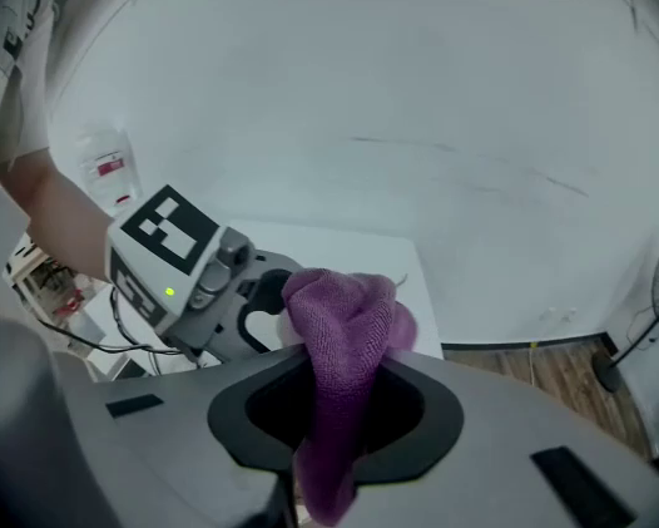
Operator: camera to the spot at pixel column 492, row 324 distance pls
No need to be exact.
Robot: Roughly 83 cm.
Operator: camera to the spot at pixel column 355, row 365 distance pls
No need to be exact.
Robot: Roughly 8 cm.
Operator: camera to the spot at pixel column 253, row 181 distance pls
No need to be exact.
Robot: Roughly 64 cm.
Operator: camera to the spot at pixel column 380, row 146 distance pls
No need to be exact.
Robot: Roughly 49 cm.
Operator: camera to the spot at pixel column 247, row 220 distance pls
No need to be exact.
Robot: Roughly 74 cm.
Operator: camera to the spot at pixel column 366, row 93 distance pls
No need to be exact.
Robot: Roughly 41 cm.
